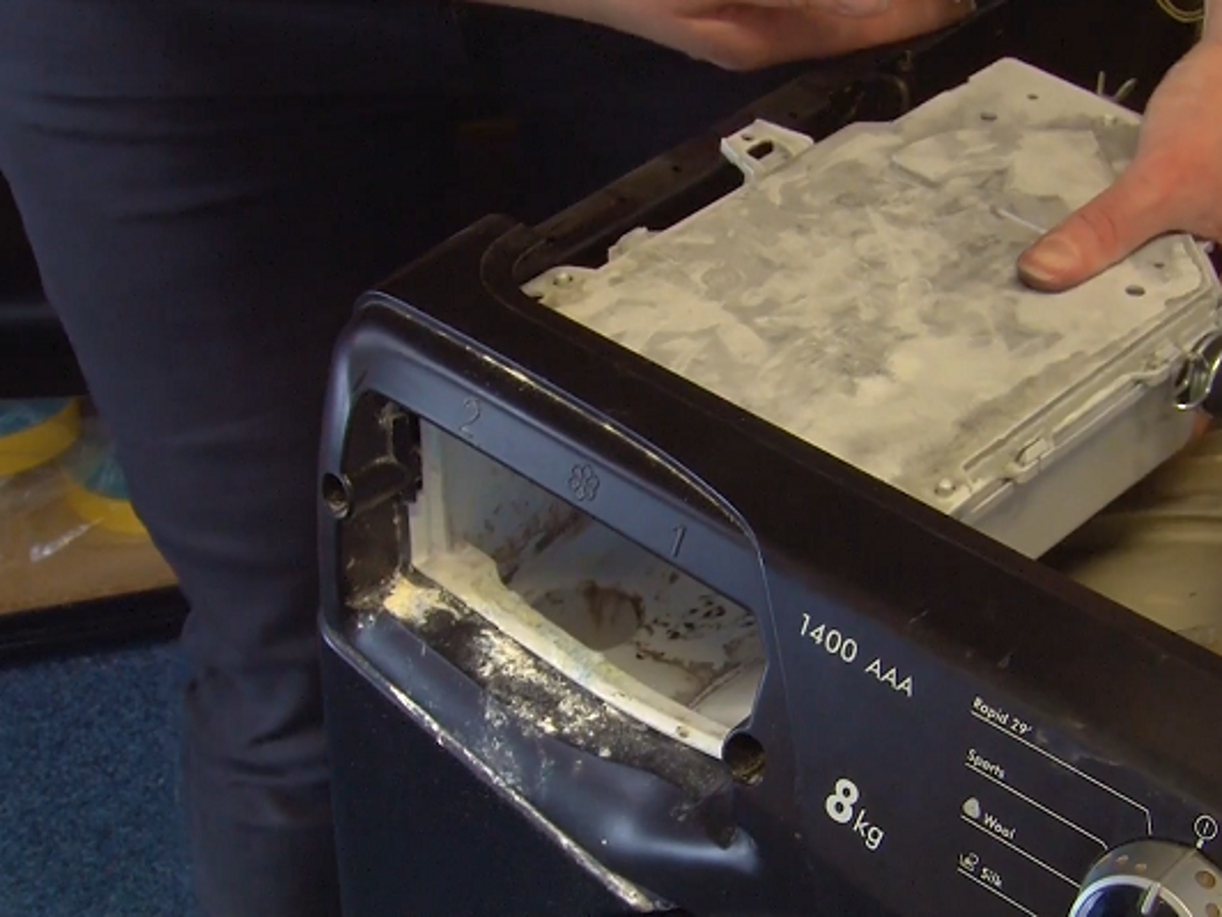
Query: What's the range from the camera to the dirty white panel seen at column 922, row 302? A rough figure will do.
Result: The depth is 0.93 meters.
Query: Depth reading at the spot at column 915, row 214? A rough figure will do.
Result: I'd say 0.97 meters.
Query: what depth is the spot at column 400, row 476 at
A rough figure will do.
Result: Estimated at 0.94 meters.
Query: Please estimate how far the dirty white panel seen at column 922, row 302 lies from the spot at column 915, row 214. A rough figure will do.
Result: About 0.05 meters, straight-line.
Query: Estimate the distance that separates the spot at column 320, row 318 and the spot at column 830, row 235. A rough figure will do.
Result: 0.36 meters or so.
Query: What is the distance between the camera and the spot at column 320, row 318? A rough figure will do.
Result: I'd say 1.22 meters.
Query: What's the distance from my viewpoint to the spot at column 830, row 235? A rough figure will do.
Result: I'd say 0.96 meters.
